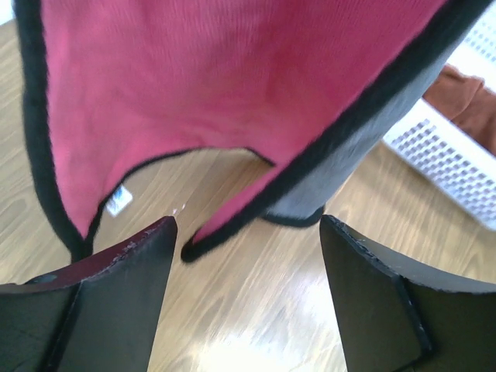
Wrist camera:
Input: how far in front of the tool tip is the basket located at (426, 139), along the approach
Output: 16.8 centimeters
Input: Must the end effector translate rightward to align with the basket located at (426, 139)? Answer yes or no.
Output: yes
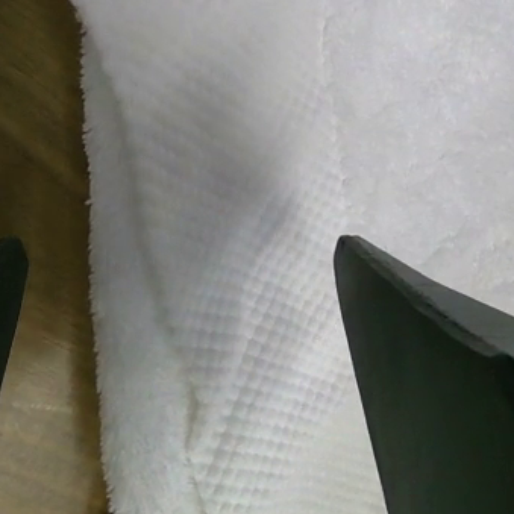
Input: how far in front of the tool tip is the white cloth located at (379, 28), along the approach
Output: 8.3 centimeters
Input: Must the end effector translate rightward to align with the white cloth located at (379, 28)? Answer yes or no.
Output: yes
